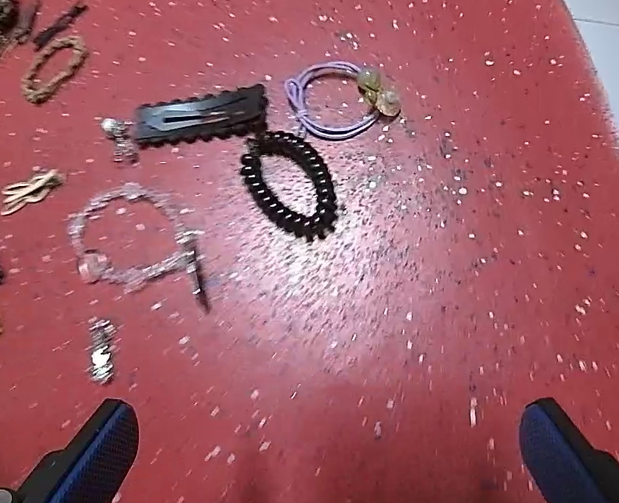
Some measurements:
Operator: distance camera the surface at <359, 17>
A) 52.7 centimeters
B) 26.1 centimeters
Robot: B
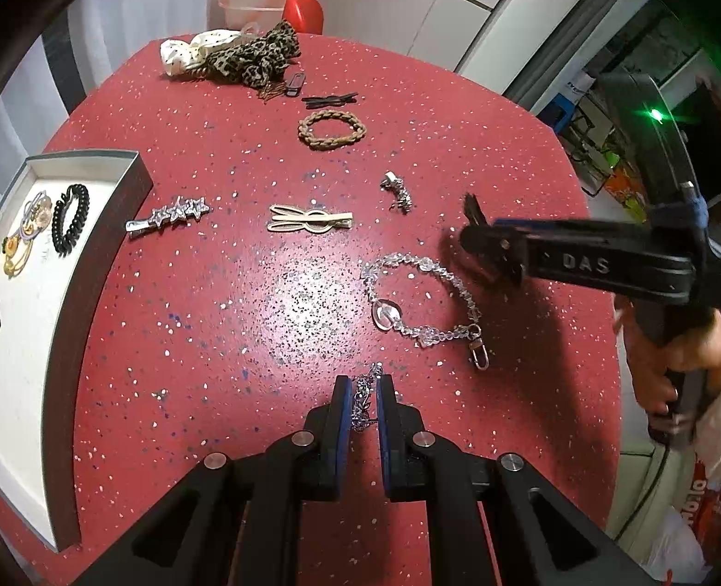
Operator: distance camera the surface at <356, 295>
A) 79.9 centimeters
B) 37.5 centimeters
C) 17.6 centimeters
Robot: C
